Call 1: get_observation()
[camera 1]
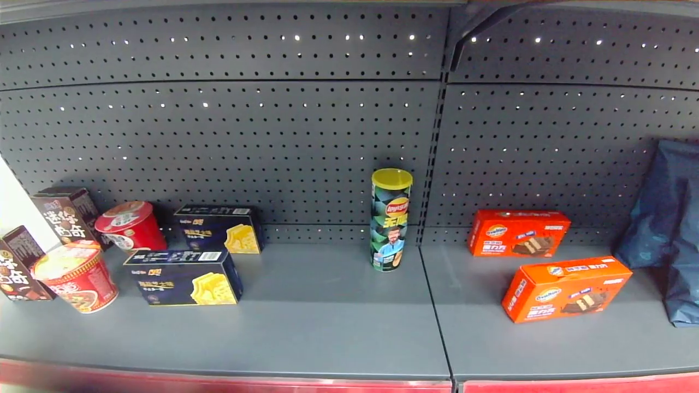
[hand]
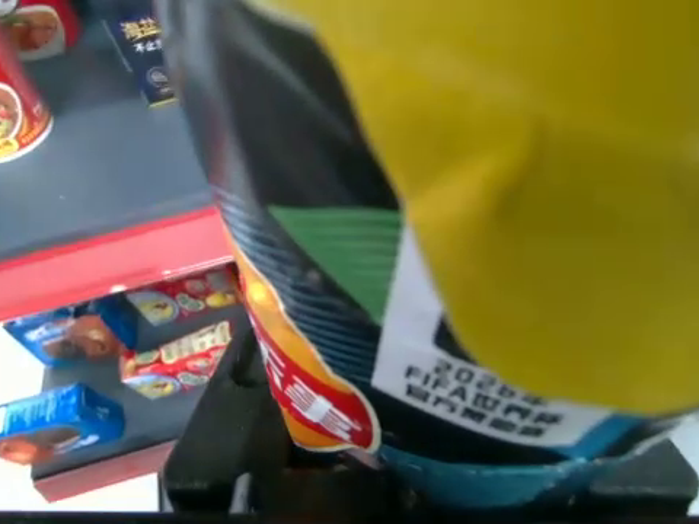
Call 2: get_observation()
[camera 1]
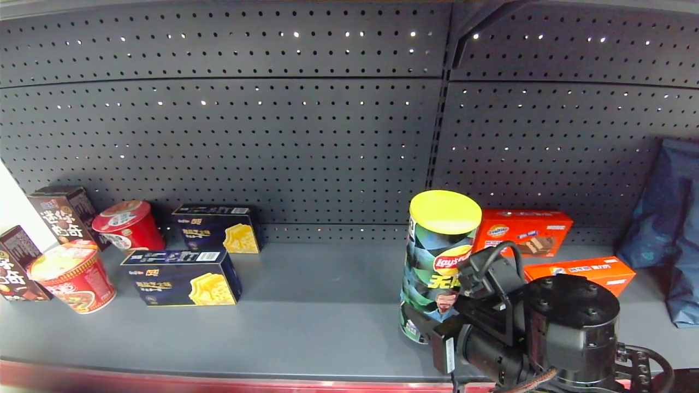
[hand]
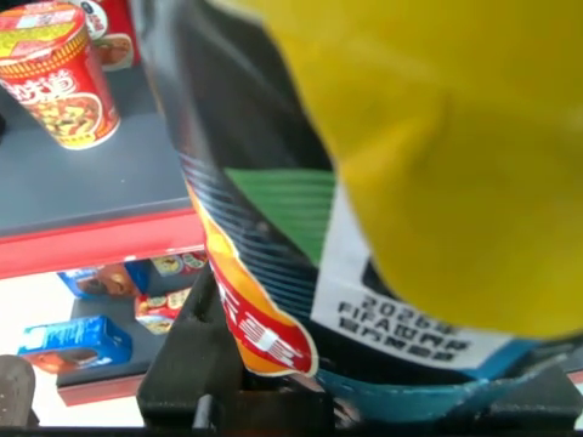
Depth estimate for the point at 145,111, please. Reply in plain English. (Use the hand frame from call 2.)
Around 15.5 inches.
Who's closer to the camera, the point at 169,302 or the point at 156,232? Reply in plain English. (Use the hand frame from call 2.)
Going with the point at 156,232.
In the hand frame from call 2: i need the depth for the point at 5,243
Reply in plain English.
Depth: 12.4 inches.
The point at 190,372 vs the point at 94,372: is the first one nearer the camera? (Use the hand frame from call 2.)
Yes.
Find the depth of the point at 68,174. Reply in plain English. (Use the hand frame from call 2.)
Depth: 13.8 inches.
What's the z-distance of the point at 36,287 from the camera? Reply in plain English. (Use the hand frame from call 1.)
The camera is 11.4 inches from the point at 36,287.
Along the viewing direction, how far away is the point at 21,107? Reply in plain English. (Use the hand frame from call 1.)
Around 12.4 inches.
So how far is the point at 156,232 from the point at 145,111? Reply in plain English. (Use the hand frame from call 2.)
They're about 5.6 inches apart.
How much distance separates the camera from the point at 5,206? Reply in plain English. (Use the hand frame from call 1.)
Roughly 12.0 inches.
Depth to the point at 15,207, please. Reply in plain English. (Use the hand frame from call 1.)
The camera is 12.0 inches from the point at 15,207.
